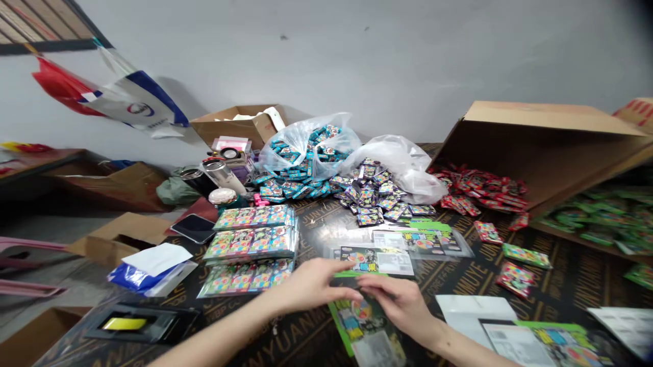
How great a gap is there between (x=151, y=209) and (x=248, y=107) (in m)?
1.683

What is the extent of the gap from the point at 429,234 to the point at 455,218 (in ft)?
0.544

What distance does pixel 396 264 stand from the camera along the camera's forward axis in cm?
42.0

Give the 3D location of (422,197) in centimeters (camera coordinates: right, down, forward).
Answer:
(34.0, 7.4, 59.0)

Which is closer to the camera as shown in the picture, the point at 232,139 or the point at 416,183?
the point at 416,183

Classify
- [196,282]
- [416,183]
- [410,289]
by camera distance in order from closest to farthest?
[410,289], [196,282], [416,183]

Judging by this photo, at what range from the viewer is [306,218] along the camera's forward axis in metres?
0.568

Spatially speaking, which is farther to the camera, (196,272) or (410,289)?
(196,272)

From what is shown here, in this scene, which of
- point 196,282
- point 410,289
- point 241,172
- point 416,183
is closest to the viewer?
point 410,289

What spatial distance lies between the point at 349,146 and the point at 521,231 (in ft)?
2.228

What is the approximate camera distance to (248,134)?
0.678m

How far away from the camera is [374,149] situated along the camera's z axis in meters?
0.578

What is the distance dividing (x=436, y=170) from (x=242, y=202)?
0.825 meters

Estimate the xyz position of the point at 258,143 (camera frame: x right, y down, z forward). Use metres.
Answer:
(-0.315, -0.228, 0.704)

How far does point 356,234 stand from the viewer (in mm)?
507

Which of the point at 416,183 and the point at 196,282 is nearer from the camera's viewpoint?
the point at 196,282

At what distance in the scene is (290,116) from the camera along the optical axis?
0.972 m

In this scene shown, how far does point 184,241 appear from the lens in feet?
1.709

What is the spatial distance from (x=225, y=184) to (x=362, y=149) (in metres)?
0.517

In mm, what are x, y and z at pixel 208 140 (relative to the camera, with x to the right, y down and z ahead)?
(-532, -241, 699)

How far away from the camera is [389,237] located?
48.2 cm

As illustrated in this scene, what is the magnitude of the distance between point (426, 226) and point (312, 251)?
0.375 meters

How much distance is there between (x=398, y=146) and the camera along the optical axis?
23.76 inches
